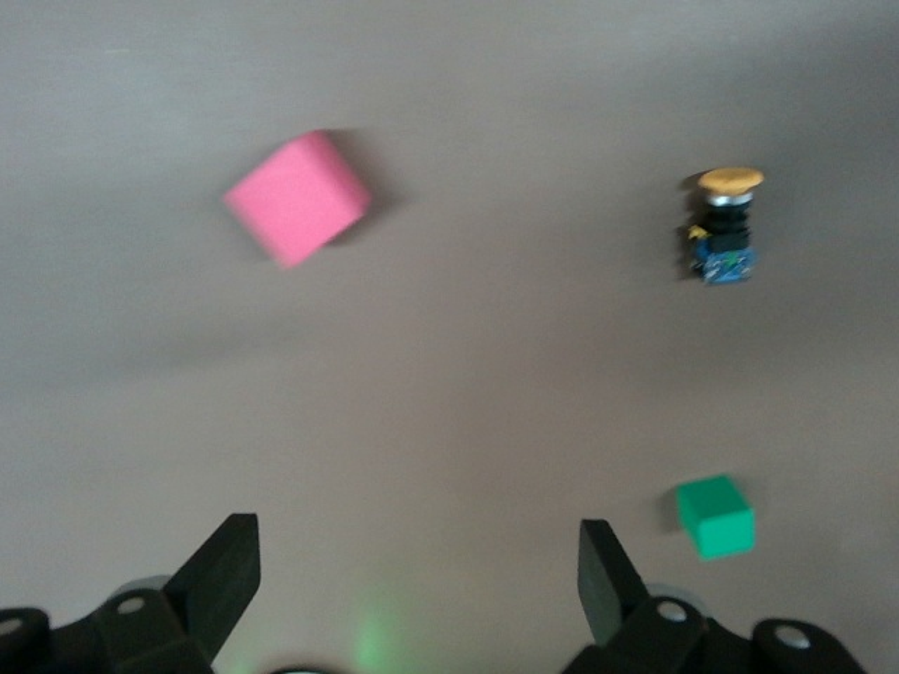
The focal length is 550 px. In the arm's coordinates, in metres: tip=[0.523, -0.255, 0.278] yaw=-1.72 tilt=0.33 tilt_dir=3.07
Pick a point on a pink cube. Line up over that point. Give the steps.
Pink cube: at (301, 197)
Where the gripper would land: (428, 277)
Error right in the image ≈ -0.074 m
Error up in the image ≈ 0.072 m
Image right, in the arm's axes = (cos(yaw), sin(yaw)) = (cos(-1.72), sin(-1.72)) = (-0.149, -0.989)
Image up, in the arm's axes = (-sin(yaw), cos(yaw)) = (0.989, -0.149)
Move = error right · image right + error up · image up = -0.074 · (-0.149, -0.989) + 0.072 · (0.989, -0.149) = (0.082, 0.062) m
Goal = tip + move = (0.523, -0.255) + (0.082, 0.062) = (0.605, -0.193) m
Length of the move = √(0.082² + 0.062²) = 0.103 m
Lined up to begin with (within 0.02 m)? 0.103 ≥ 0.02, so no
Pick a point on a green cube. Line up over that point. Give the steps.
Green cube: at (717, 513)
Where the gripper would land: (428, 277)
Error right in the image ≈ 0.251 m
Error up in the image ≈ -0.220 m
Image right, in the arm's axes = (cos(yaw), sin(yaw)) = (cos(-1.72), sin(-1.72)) = (-0.149, -0.989)
Image up, in the arm's axes = (-sin(yaw), cos(yaw)) = (0.989, -0.149)
Move = error right · image right + error up · image up = 0.251 · (-0.149, -0.989) + (-0.220) · (0.989, -0.149) = (-0.255, -0.215) m
Goal = tip + move = (0.523, -0.255) + (-0.255, -0.215) = (0.268, -0.470) m
Length of the move = √((-0.255)² + (-0.215)²) = 0.334 m
Lined up to begin with (within 0.02 m)? 0.334 ≥ 0.02, so no
